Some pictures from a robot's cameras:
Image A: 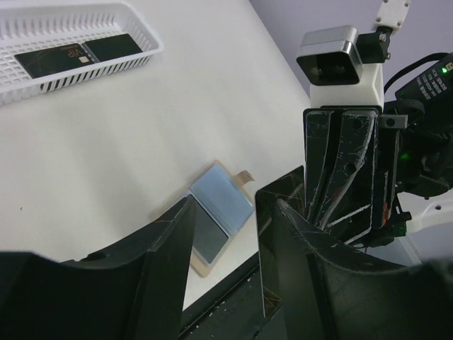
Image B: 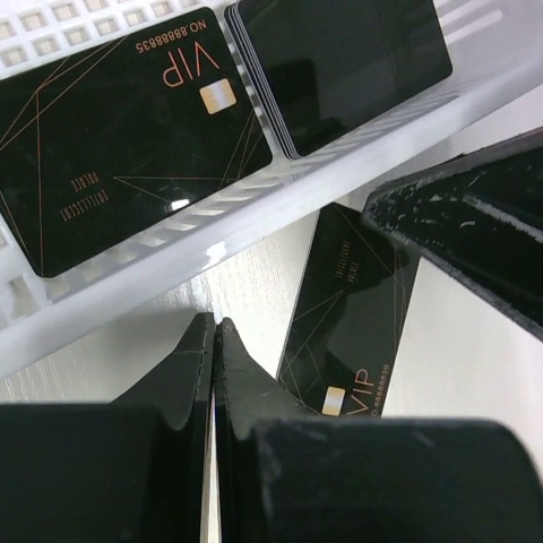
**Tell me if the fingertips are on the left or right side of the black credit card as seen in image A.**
Right

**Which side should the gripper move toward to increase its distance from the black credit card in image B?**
Right

